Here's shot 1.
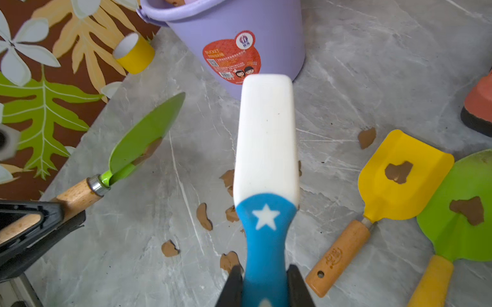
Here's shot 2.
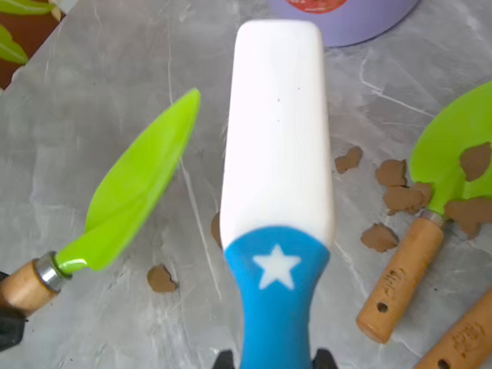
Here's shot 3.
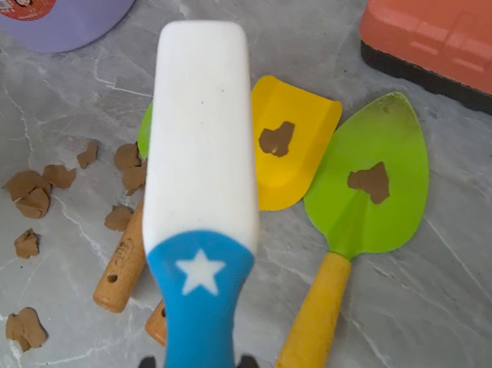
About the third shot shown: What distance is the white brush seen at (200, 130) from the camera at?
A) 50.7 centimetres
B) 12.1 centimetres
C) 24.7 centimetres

B

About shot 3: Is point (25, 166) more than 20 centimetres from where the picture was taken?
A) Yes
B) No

A

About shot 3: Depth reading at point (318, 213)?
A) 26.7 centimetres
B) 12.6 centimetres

A

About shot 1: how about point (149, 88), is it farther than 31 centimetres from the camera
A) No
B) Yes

B

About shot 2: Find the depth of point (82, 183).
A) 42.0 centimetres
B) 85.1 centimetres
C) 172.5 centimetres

A

